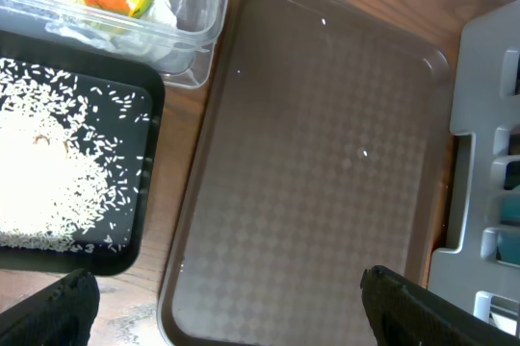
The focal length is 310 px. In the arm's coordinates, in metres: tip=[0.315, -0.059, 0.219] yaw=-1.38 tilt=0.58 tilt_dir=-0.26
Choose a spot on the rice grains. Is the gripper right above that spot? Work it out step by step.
Rice grains: at (23, 173)
Going straight down, the gripper lands at: (163, 220)
Gap right in the picture ≈ -0.127 m
Gap up in the picture ≈ 0.043 m
Picture right, in the arm's axes = (cos(yaw), sin(yaw)) = (cos(-1.38), sin(-1.38)) = (0.190, -0.982)
Picture up, in the arm's axes = (-sin(yaw), cos(yaw)) = (0.982, 0.190)
Move = gap right × picture right + gap up × picture up = -0.127 × (0.190, -0.982) + 0.043 × (0.982, 0.190) = (0.018, 0.133) m
Goal = tip + move = (0.315, -0.059) + (0.018, 0.133) = (0.333, 0.074) m
Distance to move = √(0.018² + 0.133²) = 0.134 m
Lined up (within 0.02 m)? 0.134 ≥ 0.02, so no
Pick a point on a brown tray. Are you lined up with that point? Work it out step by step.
Brown tray: at (322, 173)
Going straight down, the gripper lands at: (163, 220)
Gap right in the picture ≈ 0.178 m
Gap up in the picture ≈ 0.052 m
Picture right, in the arm's axes = (cos(yaw), sin(yaw)) = (cos(-1.38), sin(-1.38)) = (0.190, -0.982)
Picture up, in the arm's axes = (-sin(yaw), cos(yaw)) = (0.982, 0.190)
Move = gap right × picture right + gap up × picture up = 0.178 × (0.190, -0.982) + 0.052 × (0.982, 0.190) = (0.085, -0.165) m
Goal = tip + move = (0.315, -0.059) + (0.085, -0.165) = (0.400, -0.224) m
Distance to move = √(0.085² + (-0.165)²) = 0.186 m
Lined up (within 0.02 m)? 0.186 ≥ 0.02, so no
